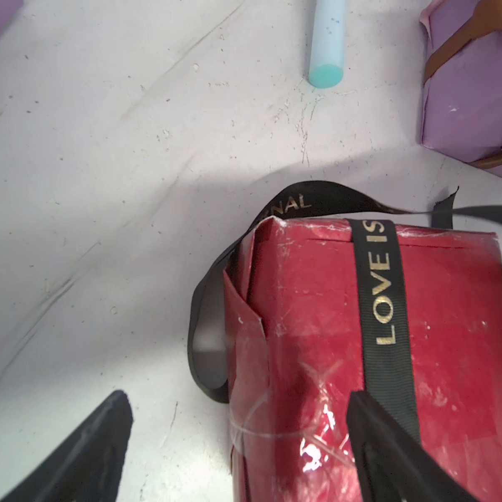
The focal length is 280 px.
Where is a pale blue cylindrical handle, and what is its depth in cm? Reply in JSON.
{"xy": [326, 63], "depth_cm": 20.6}
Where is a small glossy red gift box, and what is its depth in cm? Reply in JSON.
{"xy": [296, 368], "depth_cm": 11.1}
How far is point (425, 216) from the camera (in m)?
0.241
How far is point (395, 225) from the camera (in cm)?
13.9
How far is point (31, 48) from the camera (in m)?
0.174
